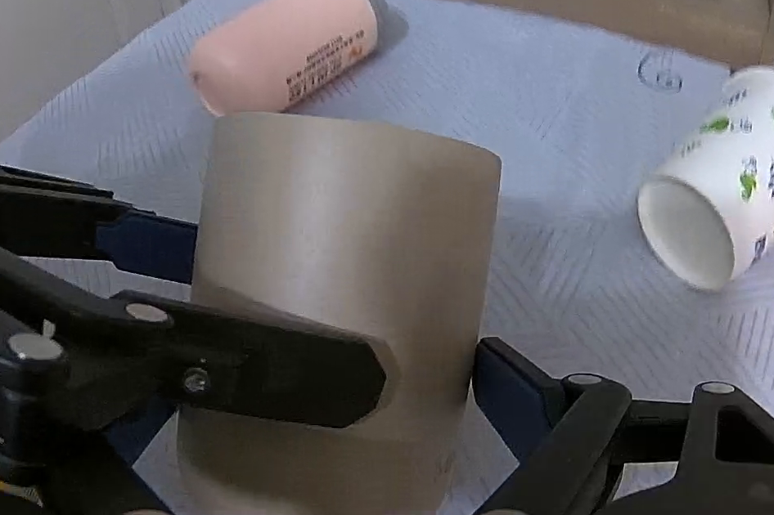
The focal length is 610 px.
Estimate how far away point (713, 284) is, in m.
0.201
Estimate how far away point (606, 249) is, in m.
0.233
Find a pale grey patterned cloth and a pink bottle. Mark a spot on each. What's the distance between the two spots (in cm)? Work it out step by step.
Pale grey patterned cloth: pixel (578, 109), depth ≈ 30.0 cm
Pink bottle: pixel (311, 31), depth ≈ 31.6 cm
Offset across the image ≈ 14.7 cm
Depth offset = 31.6 − 30.0 = 1.6 cm
Total distance = √(offset across the image² + depth offset²) = √(14.7² + 1.6²) = 14.8 cm
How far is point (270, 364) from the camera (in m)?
0.102
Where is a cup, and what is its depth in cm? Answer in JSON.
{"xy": [761, 164], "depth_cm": 17.9}
